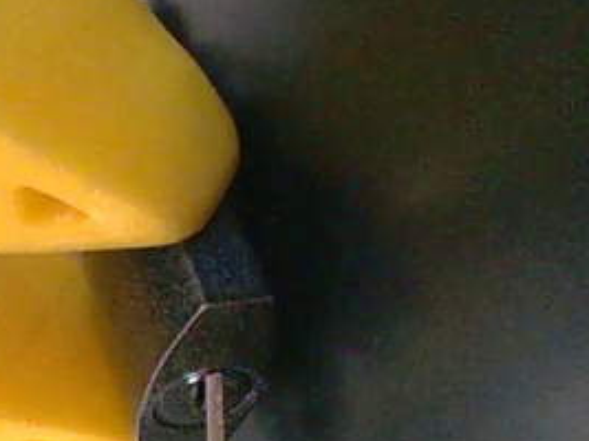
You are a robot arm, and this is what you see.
<question>What's the z-distance of pixel (162, 375) from the camera?</question>
<answer>Close to 84 millimetres.</answer>
<question>Find the distance between pixel (140, 281) and the camera.</question>
<answer>Pixel (140, 281) sits about 90 millimetres away.</answer>
<question>What distance is pixel (109, 314) from the camera at?</question>
<answer>I'd say 100 millimetres.</answer>
<question>Looking at this photo, what's the depth of pixel (234, 181)?</question>
<answer>Looks like 95 millimetres.</answer>
